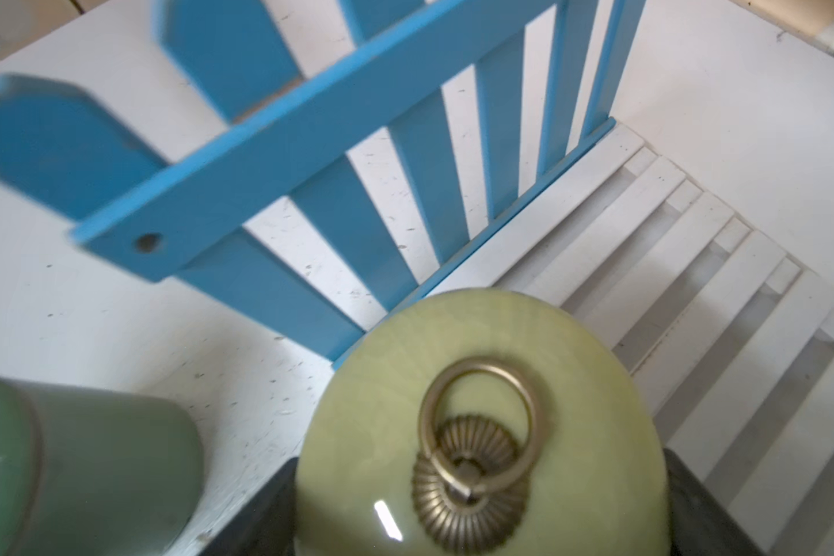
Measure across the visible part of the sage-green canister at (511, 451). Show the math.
Real size: about 7.3 cm
Endpoints: (303, 451), (661, 451)
Size in pixels = 661 - 303 = 358 px
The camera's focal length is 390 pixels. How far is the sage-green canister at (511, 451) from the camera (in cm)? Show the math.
Depth = focal length * real size / size in pixels = 390 * 7.3 / 358 = 8.0 cm
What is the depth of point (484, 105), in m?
0.142
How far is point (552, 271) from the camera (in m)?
0.209
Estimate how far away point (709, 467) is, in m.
0.175
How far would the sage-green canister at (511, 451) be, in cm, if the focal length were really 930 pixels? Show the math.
Depth = focal length * real size / size in pixels = 930 * 7.3 / 358 = 19.0 cm
